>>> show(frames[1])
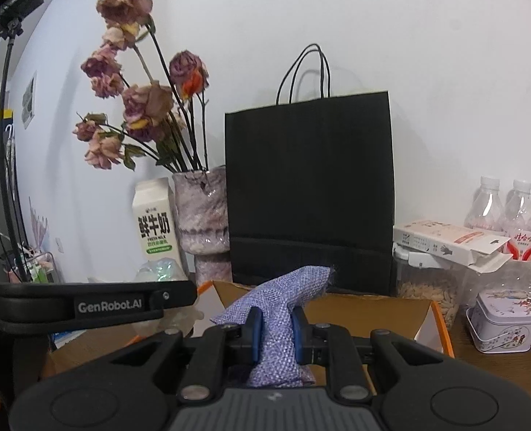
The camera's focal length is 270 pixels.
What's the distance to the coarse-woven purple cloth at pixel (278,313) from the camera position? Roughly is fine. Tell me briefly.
Close to 0.11 m.
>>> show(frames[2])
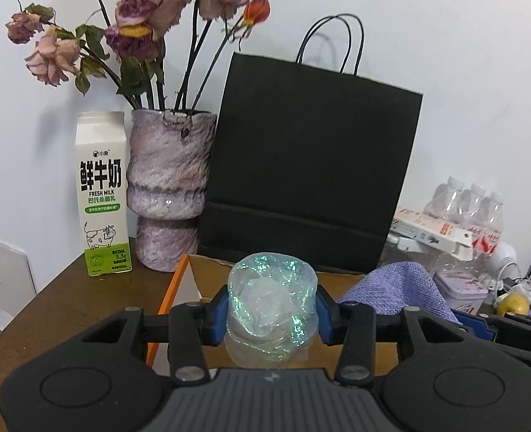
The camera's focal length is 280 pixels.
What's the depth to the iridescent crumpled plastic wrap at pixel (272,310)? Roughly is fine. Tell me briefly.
Maybe 0.13 m.
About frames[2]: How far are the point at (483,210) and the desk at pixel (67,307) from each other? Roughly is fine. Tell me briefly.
Approximately 0.73 m.
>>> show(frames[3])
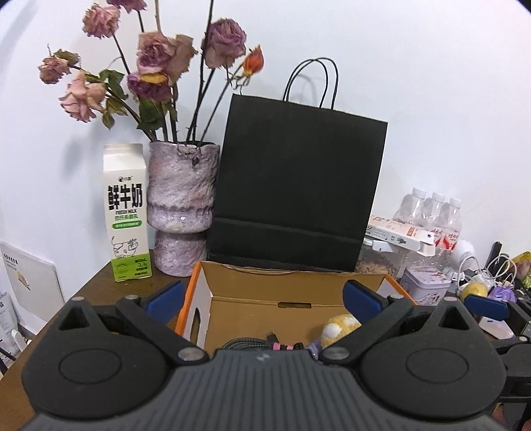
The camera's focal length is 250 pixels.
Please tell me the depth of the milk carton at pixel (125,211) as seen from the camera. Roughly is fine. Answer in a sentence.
The depth is 0.36 m.
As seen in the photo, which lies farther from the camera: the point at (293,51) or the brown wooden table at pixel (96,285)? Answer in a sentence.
The point at (293,51) is the more distant one.
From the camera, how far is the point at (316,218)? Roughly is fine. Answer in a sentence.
It's roughly 0.40 m from the lens.
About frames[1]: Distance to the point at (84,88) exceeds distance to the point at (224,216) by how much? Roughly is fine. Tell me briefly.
Estimated 0.34 m.
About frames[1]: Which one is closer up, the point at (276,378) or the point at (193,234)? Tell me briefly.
The point at (276,378).
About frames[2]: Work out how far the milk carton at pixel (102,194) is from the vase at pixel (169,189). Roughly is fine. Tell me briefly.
Roughly 0.10 m.
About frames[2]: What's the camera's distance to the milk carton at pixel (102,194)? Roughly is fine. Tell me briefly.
0.33 m from the camera.
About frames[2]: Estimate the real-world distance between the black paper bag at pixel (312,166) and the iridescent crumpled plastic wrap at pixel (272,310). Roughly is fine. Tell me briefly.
0.26 m
